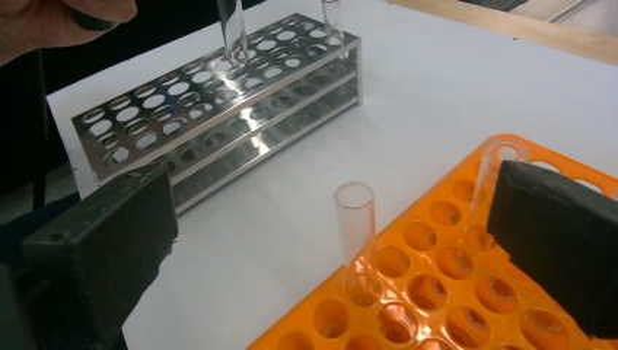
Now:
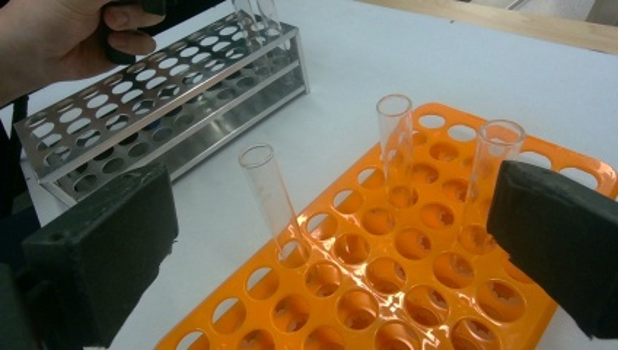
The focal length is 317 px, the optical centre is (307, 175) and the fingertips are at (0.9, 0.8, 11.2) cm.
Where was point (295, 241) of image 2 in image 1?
[370, 280]
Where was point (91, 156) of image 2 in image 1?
[149, 160]
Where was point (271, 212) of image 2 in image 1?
[352, 246]
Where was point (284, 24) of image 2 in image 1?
[347, 33]
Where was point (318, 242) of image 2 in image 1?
[389, 280]
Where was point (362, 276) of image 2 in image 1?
[437, 324]
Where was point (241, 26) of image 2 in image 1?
[299, 32]
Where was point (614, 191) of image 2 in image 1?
out of view
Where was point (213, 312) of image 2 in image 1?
[278, 344]
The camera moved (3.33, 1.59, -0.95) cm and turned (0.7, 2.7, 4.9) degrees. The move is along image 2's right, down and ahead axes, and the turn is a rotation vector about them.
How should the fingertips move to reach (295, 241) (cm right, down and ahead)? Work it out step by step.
Match in image 1: (370, 280)
Lens distortion: small
Corrected for the turn = (370, 280) rotated by (-0.7, -2.7, -4.9) degrees = (364, 278)
Shift in x = 364 − 295 = 69 px
Pixels from centre = 364 − 307 = 57 px
Depth = (focal length × move right − pixels from centre × move ahead) ÷ shift = (317 × 3.33 − 57 × (-0.95)) ÷ 69 = (1055.61 − (-54.15)) ÷ 69 = 1109.76 ÷ 69 = 16.1 cm
Right of the camera = (x − centre x) × depth ÷ focal length = (295 − 307) × 16.1 ÷ 317 = -0.6 cm
Down from the camera = (y − centre y) × depth ÷ focal length = (241 − 175) × 16.1 ÷ 317 = 3.4 cm
Offset = (right, down, depth) − fingertips = (-0.6, 3.4, 16.1) − (0.9, 0.8, 11.2) = (-1.5, 2.6, 4.9) cm
Would the fingertips close on that exact spot? no
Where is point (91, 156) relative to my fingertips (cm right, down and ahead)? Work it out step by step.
Match in image 1: (149, 160)
Lens distortion: small
Corrected for the turn = (149, 160) rotated by (-0.7, -2.7, -4.9) degrees = (129, 178)
Shift in x = 129 − 91 = 38 px
Pixels from centre = 129 − 307 = -178 px
Depth = (focal length × move right − pixels from centre × move ahead) ÷ shift = (317 × 3.33 − (-178) × (-0.95)) ÷ 38 = (1055.61 − 169.1) ÷ 38 = 886.51 ÷ 38 = 23.3 cm
Right of the camera ≈ -16.0 cm
Down from the camera ≈ -1.4 cm
Offset = (right, down, depth) − fingertips = (-16.0, -1.4, 23.3) − (0.9, 0.8, 11.2) = (-16.9, -2.2, 12.1) cm
Would the fingertips close on that exact spot? no
